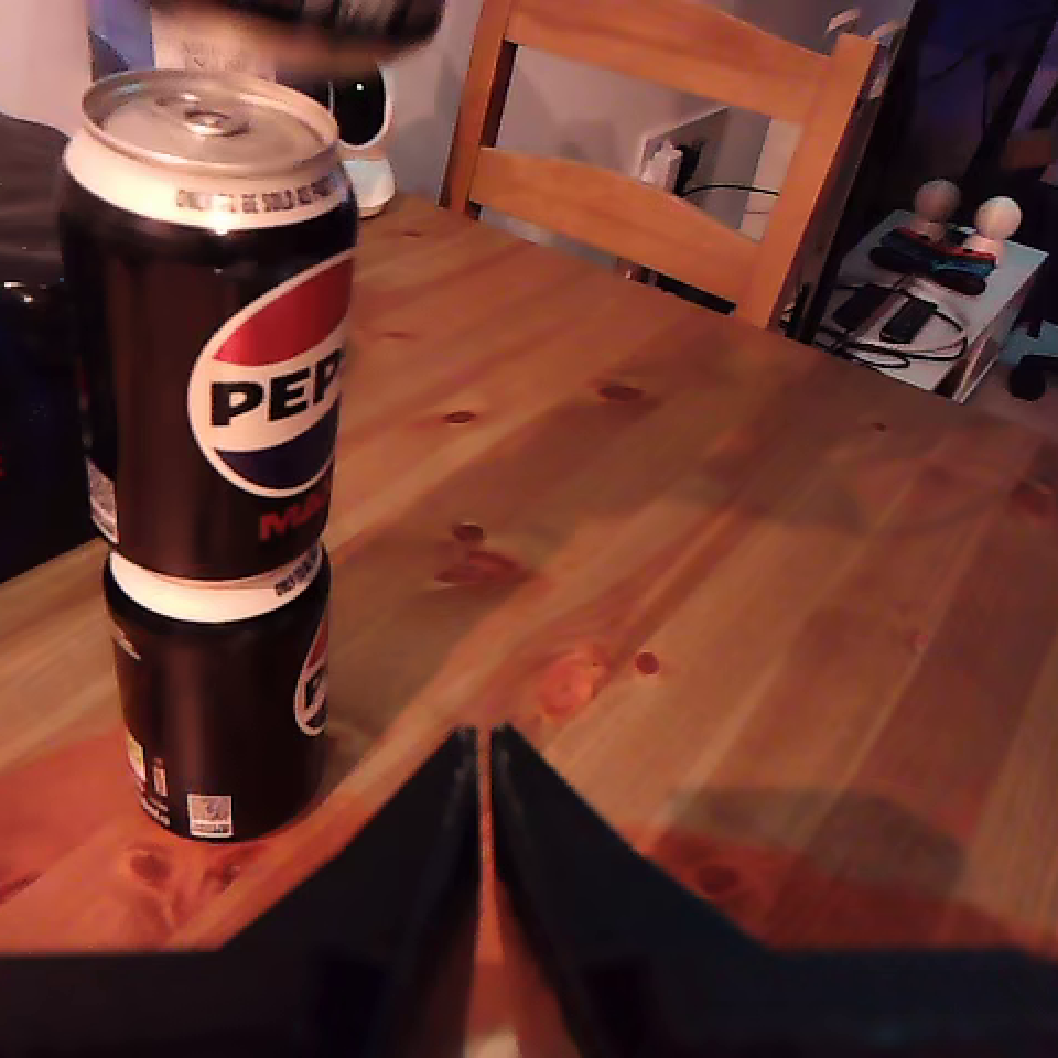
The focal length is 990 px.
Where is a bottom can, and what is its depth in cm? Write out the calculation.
Location: (221, 662)
Edge pixels: (121, 700), (324, 689)
Span in the image = sqrt((324 - 121)**2 + (700 - 689)**2) = 203 px
True span ~ 6.0 cm
Distance = focal length * true span / span in the image = 990 * 6.0 / 203 = 29.3 cm
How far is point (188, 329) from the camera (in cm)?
21.3
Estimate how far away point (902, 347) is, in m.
1.484
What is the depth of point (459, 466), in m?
0.525
